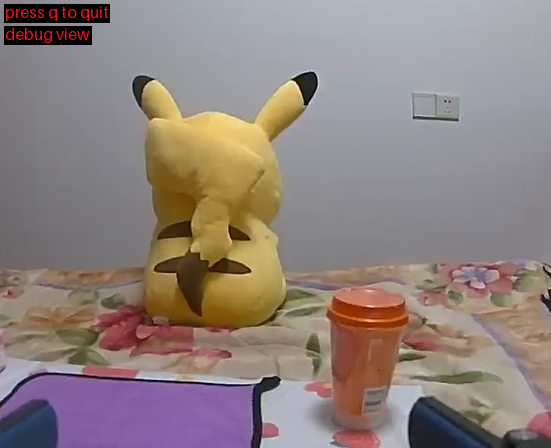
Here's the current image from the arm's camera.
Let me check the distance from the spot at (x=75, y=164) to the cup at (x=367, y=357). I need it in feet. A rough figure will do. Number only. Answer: 5
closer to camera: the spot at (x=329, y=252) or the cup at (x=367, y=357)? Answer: cup at (x=367, y=357)
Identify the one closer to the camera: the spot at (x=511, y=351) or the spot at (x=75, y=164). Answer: spot at (x=511, y=351)
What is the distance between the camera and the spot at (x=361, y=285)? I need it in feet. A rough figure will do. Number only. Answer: 3
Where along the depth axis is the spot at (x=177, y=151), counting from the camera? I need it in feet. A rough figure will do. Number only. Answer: 3
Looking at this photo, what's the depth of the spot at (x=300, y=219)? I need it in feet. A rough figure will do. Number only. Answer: 6
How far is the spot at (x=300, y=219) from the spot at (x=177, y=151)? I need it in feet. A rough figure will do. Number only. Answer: 4
